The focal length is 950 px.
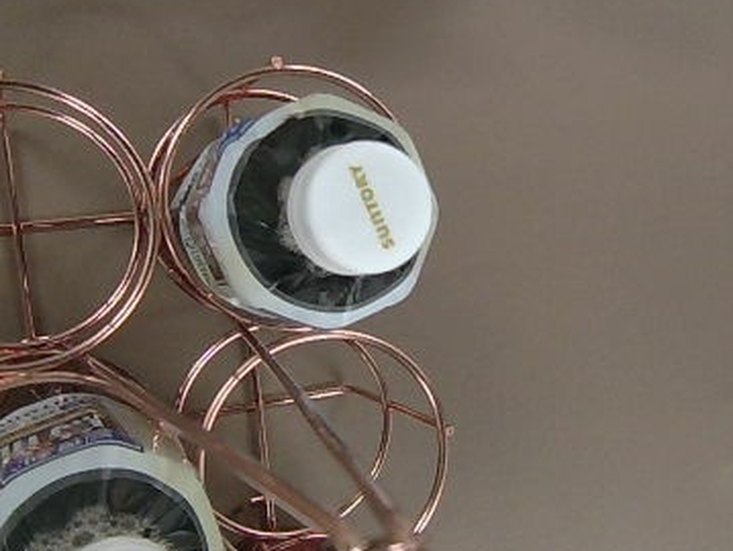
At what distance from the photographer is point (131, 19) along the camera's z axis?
400mm

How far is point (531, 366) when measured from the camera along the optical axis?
18.39 inches

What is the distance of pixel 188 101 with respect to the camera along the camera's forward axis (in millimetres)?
409

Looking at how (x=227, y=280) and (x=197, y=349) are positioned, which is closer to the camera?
(x=227, y=280)

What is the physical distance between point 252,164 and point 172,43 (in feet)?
0.619

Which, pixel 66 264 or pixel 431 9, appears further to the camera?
pixel 431 9

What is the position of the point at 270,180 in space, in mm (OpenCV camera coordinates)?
(-24, -24, 238)

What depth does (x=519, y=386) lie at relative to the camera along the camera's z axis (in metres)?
0.465

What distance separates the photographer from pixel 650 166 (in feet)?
1.593

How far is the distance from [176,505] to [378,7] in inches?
10.67

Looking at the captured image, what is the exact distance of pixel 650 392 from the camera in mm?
490

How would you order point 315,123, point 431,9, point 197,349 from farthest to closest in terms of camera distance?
point 431,9
point 197,349
point 315,123

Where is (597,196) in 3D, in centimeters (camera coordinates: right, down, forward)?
(11.7, -4.0, 47.6)

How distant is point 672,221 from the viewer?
491 millimetres

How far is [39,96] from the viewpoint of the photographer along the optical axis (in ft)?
1.278

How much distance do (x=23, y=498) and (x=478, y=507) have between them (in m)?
0.275

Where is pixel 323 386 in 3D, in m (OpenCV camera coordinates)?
(-0.019, 0.050, 0.432)

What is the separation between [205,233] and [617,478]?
0.306 meters

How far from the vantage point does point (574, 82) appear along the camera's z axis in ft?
1.541

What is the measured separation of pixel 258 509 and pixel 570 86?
252mm

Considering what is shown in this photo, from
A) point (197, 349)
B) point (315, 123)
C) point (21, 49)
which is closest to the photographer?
point (315, 123)

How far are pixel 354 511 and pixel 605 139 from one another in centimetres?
22.2
